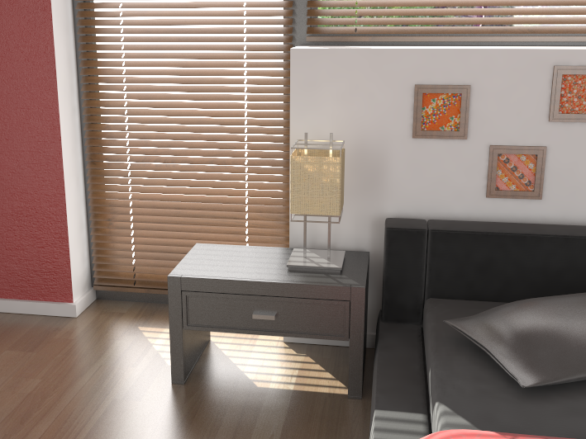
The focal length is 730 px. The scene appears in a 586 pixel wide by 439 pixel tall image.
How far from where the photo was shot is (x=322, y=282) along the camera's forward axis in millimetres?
2548

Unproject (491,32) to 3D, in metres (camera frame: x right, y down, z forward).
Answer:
(0.78, -0.74, 2.91)

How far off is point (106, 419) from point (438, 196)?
1463mm

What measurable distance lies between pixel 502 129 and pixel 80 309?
198 cm

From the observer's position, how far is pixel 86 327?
126 inches

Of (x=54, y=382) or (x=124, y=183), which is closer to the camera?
(x=54, y=382)

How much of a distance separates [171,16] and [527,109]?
1482 mm

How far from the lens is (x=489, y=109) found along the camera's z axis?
2729 mm

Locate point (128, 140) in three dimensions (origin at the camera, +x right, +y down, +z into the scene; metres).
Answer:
(-0.74, -0.35, 3.25)

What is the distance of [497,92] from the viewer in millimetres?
2708

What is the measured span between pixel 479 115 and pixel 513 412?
1193mm

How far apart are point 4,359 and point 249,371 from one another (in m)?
0.98

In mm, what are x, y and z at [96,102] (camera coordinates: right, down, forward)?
(-874, -520, 3216)

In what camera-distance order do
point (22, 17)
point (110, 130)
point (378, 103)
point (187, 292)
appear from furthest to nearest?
point (110, 130) > point (22, 17) > point (378, 103) > point (187, 292)

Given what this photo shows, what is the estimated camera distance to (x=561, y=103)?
269 cm

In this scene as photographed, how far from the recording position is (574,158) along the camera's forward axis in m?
2.73

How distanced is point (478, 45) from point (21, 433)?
2.22 m

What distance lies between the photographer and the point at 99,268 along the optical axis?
342 cm

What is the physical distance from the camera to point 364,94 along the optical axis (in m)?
2.77

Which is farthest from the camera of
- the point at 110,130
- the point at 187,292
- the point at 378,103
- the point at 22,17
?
the point at 110,130

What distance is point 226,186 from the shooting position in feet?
10.6
